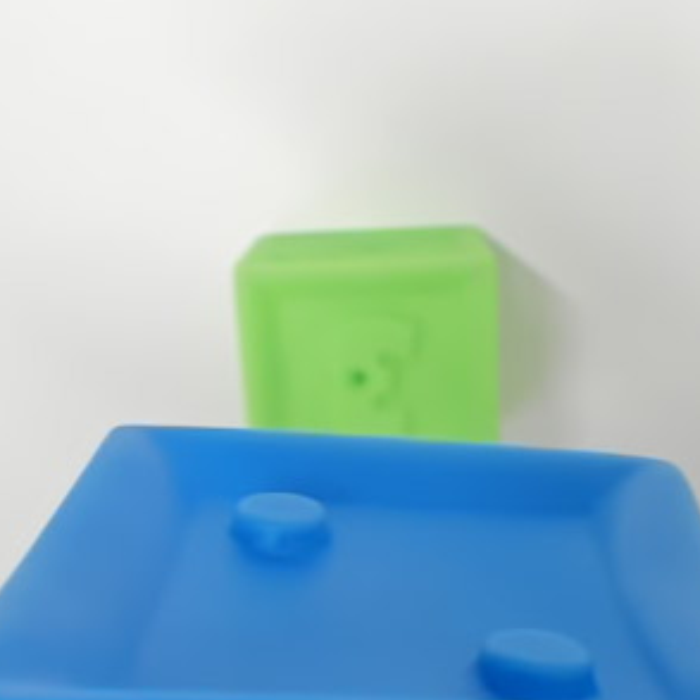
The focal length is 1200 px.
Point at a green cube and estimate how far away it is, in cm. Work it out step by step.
Position in the image: (365, 332)
Opposite edges: (240, 328), (499, 335)
Span in pixels = sqrt((499 - 240)**2 + (335 - 328)**2) = 259 px
Actual span ~ 5.4 cm
Distance = focal length * actual span / span in pixels = 1200 * 5.4 / 259 = 25.0 cm
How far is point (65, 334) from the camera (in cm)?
30.3
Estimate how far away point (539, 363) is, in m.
0.305
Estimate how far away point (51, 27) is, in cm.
28.3
